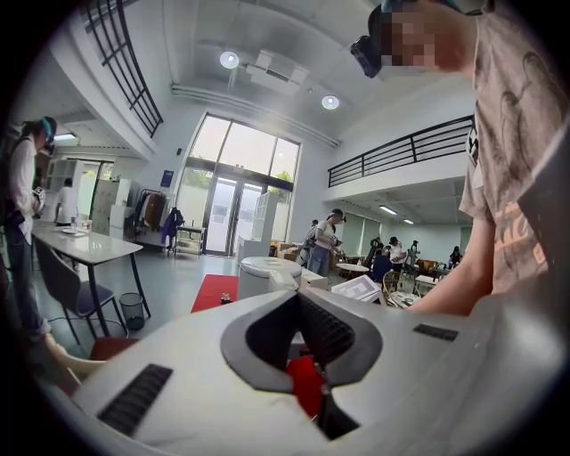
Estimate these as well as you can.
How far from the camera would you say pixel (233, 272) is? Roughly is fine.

roughly 2.4 metres

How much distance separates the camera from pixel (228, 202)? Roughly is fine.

roughly 3.3 metres

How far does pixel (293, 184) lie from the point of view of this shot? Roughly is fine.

roughly 3.9 metres

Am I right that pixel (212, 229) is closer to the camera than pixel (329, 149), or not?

yes

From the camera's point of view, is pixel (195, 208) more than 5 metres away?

no

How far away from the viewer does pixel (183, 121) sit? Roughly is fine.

roughly 2.3 metres

